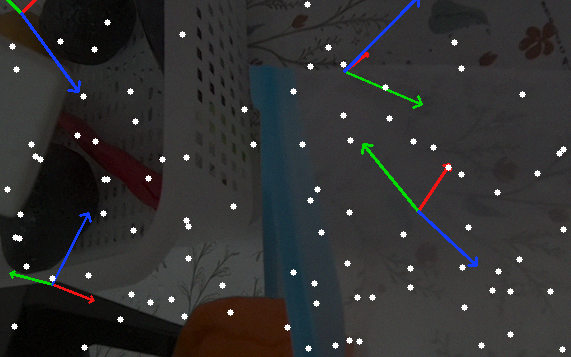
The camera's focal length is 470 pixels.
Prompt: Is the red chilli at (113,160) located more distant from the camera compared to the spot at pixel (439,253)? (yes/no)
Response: Yes

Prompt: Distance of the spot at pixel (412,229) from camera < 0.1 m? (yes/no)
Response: No

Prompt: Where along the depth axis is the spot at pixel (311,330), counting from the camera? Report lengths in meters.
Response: 0.082 m

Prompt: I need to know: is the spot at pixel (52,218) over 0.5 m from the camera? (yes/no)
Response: No

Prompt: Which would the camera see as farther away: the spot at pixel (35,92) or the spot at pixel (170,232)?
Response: The spot at pixel (170,232)

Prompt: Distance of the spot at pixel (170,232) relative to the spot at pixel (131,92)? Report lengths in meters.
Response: 0.224 m

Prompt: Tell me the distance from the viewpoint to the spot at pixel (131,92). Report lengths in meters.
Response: 0.382 m

